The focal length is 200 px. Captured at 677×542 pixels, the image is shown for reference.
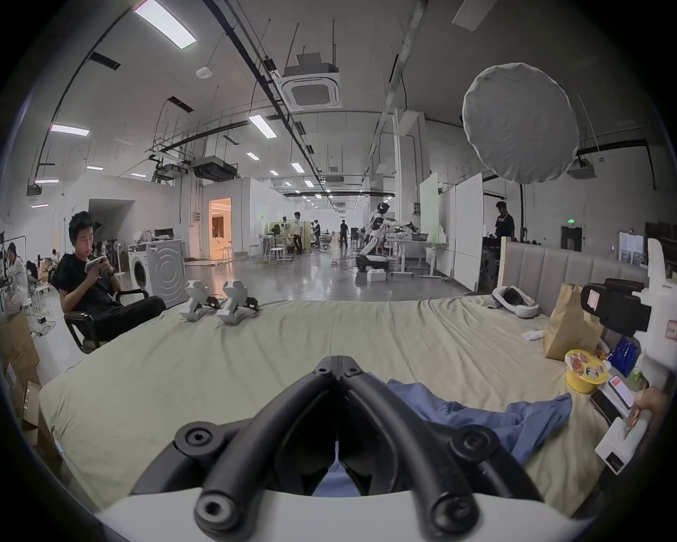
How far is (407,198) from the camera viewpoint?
552.4 centimetres

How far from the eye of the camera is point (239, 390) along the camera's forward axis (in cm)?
39.0

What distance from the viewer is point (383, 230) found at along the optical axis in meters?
4.21

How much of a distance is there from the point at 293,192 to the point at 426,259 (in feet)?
16.96

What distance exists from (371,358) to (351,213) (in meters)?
6.91

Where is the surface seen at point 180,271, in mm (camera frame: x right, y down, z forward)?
(-2028, -7, 2063)

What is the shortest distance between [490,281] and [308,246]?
552.8cm

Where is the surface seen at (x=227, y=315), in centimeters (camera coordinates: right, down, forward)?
(-45.4, 17.7, 73.0)

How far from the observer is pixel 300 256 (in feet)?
21.28

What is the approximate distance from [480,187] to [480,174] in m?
0.19

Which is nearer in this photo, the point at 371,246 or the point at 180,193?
the point at 371,246

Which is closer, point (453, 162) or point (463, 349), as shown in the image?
point (463, 349)

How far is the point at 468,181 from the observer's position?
2540 mm

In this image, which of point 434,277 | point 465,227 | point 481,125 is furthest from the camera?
point 434,277

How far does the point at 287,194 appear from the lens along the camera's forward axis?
7.11 metres

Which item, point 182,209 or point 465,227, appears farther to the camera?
point 182,209

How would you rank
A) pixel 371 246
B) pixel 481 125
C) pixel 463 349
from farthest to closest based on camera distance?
1. pixel 371 246
2. pixel 481 125
3. pixel 463 349

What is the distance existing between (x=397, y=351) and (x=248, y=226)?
6.97 metres

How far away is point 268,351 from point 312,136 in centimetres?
740.6

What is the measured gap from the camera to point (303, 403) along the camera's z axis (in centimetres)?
6.7

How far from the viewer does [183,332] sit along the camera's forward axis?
0.62 m

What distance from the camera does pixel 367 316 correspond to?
857 millimetres

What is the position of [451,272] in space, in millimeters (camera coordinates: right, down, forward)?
(2152, 9, 3422)
